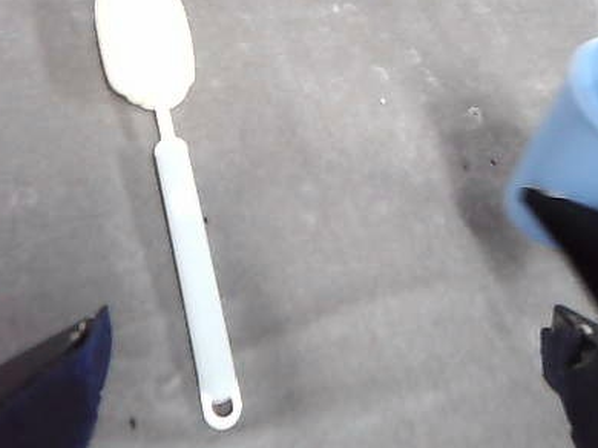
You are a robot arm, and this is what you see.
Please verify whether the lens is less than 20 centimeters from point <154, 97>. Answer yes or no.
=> No.
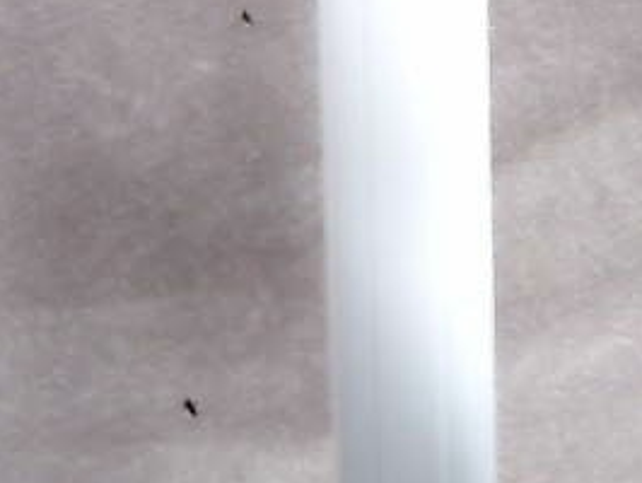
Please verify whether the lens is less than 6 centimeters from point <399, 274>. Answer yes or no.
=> No.
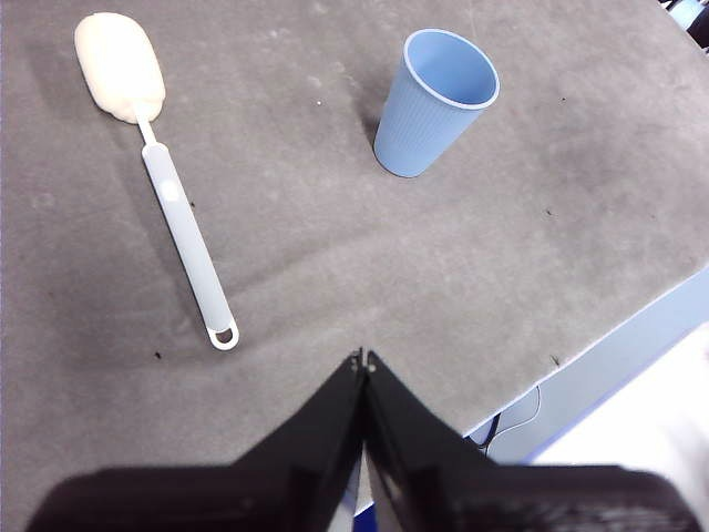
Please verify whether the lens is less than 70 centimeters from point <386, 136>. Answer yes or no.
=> Yes.
